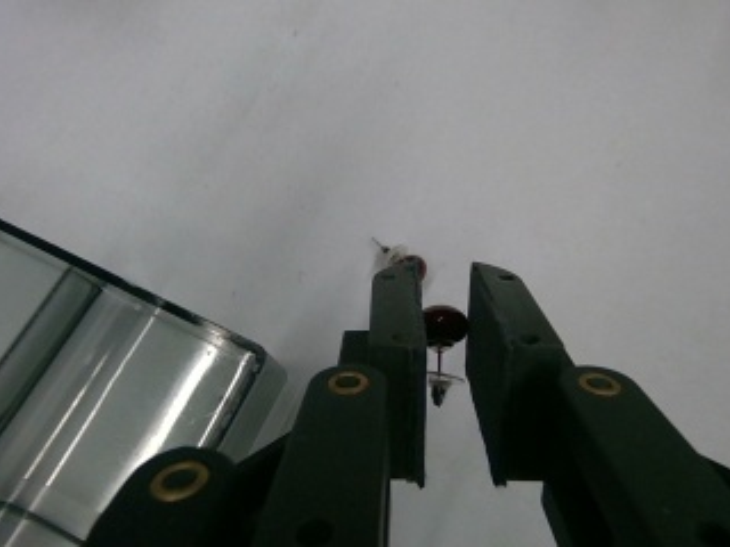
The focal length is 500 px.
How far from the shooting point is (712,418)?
141 millimetres

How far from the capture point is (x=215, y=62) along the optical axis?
183 mm

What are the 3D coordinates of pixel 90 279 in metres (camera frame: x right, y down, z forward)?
(-0.076, 0.002, 0.143)

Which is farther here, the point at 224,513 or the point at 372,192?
the point at 372,192

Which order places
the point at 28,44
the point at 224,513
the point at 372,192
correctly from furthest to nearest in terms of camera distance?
the point at 28,44
the point at 372,192
the point at 224,513

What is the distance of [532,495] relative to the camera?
136mm

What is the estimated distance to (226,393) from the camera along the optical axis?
5.71 inches

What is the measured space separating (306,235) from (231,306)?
32mm

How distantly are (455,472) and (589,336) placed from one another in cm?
5.9

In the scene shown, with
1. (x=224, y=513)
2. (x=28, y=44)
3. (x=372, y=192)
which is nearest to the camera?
(x=224, y=513)

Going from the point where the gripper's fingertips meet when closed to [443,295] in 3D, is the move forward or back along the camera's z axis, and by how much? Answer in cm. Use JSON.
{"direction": "forward", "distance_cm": 4.1}

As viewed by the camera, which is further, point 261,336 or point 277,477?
point 261,336

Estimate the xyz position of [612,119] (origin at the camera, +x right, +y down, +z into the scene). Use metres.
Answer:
(0.089, -0.056, 0.172)

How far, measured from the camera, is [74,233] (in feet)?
0.539

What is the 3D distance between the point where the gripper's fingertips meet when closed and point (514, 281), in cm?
2.3

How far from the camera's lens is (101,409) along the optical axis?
0.144m

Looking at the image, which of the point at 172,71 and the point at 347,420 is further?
the point at 172,71

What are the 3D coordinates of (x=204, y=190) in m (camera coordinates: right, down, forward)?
(-0.053, -0.027, 0.167)

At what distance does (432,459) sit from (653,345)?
7.7 centimetres

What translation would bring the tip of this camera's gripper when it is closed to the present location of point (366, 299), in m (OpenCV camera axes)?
(-0.017, 0.001, 0.042)

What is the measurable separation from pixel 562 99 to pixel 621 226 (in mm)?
52

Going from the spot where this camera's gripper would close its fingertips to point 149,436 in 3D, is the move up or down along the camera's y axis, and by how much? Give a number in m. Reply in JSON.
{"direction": "down", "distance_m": 0.038}

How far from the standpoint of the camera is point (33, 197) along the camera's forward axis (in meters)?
0.168

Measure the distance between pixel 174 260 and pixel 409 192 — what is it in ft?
0.257

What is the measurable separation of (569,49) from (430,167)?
7.5 centimetres

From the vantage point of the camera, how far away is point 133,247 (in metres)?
0.162

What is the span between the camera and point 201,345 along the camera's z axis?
5.89 inches
